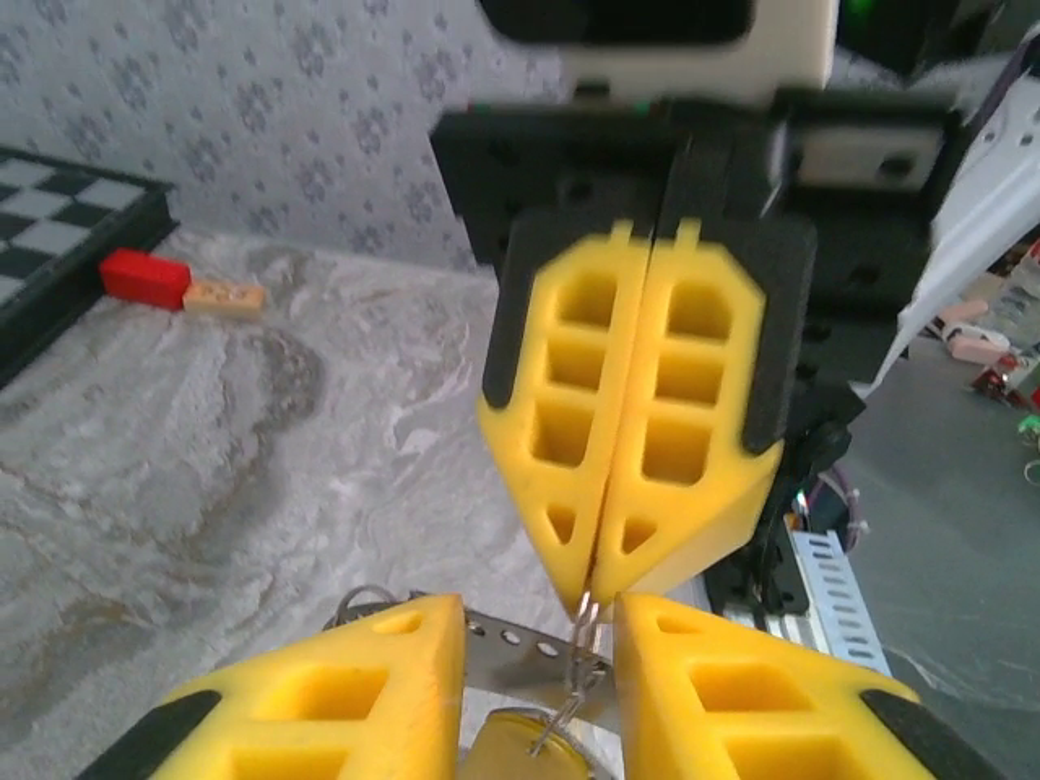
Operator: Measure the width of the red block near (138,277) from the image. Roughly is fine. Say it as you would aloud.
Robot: four centimetres
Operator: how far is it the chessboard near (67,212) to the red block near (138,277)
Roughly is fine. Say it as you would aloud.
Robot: ten centimetres
